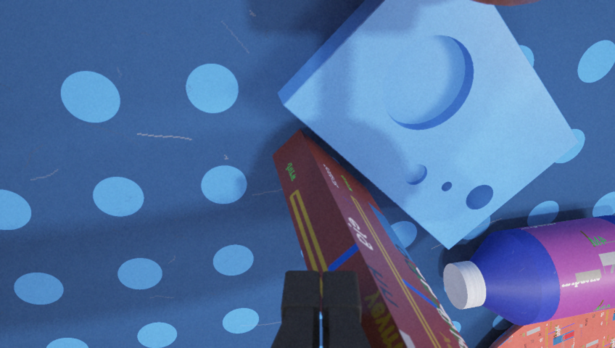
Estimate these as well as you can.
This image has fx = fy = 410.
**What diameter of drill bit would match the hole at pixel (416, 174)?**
about 1.4 cm

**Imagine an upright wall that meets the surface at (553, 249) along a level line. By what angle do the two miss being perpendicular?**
about 72°

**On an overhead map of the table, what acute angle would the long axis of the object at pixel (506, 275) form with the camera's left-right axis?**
about 0°

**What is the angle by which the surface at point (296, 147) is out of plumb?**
about 0°

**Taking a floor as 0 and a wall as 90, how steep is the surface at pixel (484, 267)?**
about 85°

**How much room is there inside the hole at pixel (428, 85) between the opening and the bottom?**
about 0.8 cm

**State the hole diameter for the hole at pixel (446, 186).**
about 0.7 cm

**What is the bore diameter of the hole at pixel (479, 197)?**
about 1.9 cm

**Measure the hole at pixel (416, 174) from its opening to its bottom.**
about 0.3 cm

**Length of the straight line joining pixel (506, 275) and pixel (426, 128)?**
about 11.4 cm

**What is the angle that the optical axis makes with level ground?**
about 57°

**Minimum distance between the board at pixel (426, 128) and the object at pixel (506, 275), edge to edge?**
about 0.9 cm

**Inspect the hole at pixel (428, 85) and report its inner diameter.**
about 5.0 cm

